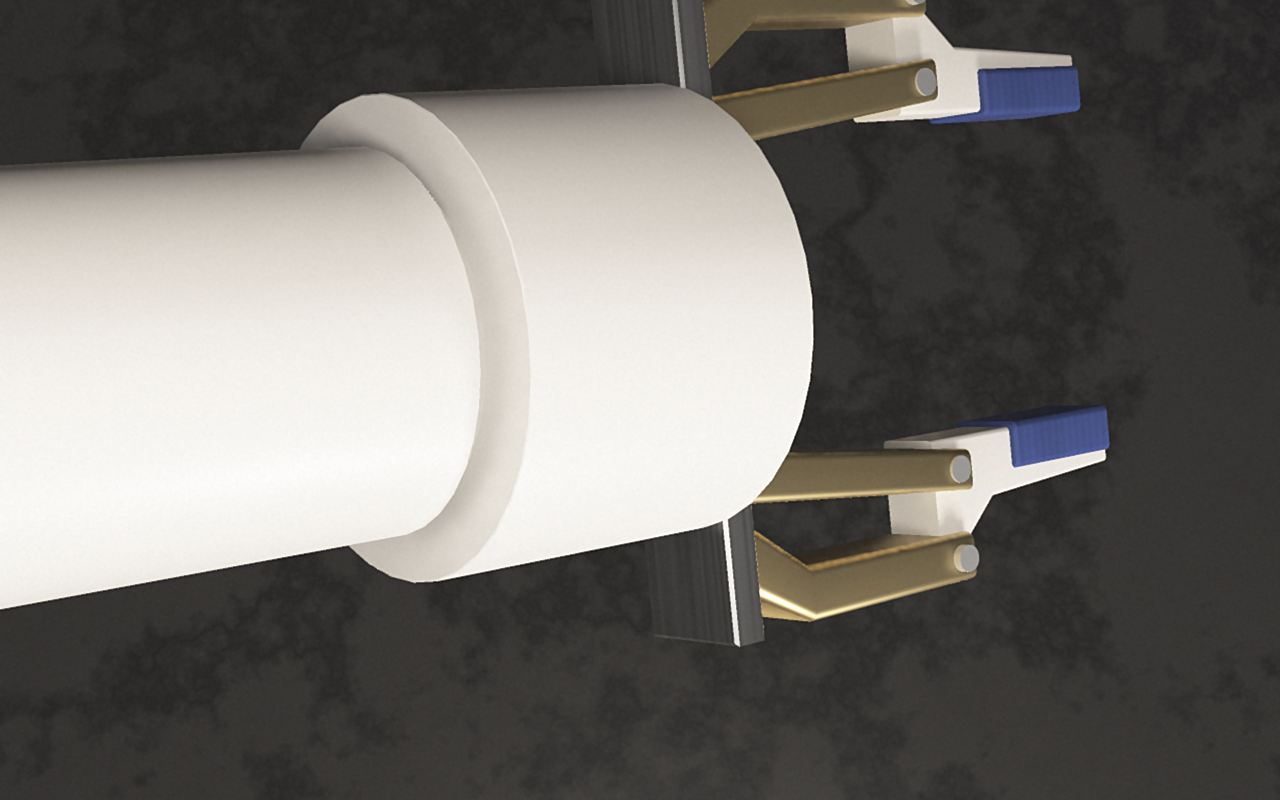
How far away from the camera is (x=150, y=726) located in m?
1.376

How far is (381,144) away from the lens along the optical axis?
0.299 meters

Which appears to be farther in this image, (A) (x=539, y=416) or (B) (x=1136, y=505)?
(B) (x=1136, y=505)

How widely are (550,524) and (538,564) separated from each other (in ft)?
3.645

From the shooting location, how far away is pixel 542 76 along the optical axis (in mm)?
1484

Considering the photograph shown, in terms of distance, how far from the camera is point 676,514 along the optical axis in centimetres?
31.3

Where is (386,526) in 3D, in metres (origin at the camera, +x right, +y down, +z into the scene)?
(-0.034, 0.017, 0.289)

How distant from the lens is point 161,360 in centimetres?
25.3

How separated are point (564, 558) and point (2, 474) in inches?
45.78

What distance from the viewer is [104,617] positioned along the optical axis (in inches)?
54.88

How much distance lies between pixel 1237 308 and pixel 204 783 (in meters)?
0.736

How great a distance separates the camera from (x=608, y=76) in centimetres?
33.7

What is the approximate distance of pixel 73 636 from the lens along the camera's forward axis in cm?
139.1

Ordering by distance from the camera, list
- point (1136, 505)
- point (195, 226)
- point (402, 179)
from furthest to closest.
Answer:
point (1136, 505)
point (402, 179)
point (195, 226)

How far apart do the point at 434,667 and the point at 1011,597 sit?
0.370 m

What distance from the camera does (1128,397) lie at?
142.6cm

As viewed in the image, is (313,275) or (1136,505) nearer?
(313,275)

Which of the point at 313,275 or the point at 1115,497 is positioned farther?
the point at 1115,497

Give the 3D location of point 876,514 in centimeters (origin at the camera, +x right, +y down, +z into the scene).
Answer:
(15.3, 7.4, 140.7)

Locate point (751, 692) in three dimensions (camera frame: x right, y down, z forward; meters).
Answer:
(0.071, 0.185, 1.379)

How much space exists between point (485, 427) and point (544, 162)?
0.036 m

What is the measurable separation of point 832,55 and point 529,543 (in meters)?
1.226

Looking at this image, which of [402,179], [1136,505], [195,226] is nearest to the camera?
[195,226]
